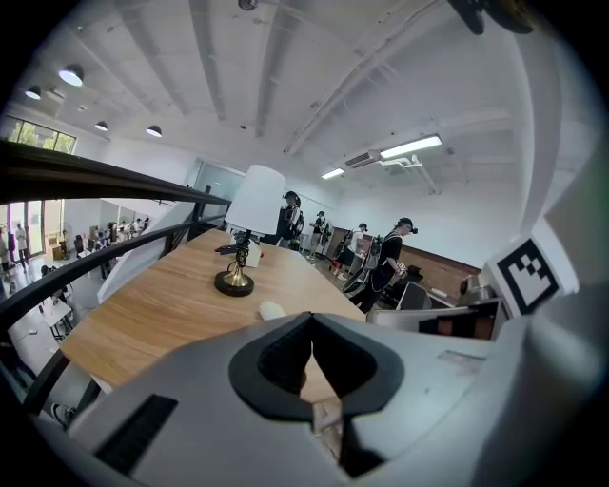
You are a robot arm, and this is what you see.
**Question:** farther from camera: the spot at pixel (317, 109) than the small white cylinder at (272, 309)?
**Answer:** yes

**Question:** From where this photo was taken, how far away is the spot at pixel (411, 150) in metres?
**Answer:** 1.89 metres

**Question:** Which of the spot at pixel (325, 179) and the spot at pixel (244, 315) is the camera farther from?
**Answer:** the spot at pixel (325, 179)

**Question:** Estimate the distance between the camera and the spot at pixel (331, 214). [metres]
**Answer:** 5.69 metres

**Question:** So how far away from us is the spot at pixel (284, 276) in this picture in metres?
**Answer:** 0.68 metres

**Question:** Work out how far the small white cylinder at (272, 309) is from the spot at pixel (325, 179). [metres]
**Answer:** 5.72 metres

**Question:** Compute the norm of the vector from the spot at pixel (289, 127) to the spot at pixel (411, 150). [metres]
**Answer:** 3.23 metres

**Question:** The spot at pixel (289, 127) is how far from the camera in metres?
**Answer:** 3.44 metres

